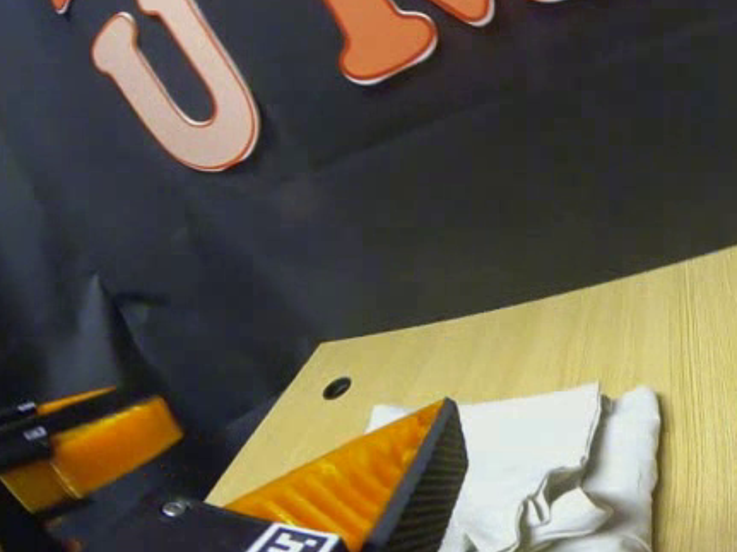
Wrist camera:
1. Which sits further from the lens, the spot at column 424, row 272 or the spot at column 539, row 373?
the spot at column 424, row 272
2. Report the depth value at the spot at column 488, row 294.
around 0.702m
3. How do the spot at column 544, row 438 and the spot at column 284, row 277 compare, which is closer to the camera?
the spot at column 544, row 438
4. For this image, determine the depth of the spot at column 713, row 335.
around 0.428m
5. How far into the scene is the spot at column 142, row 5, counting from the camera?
around 0.574m
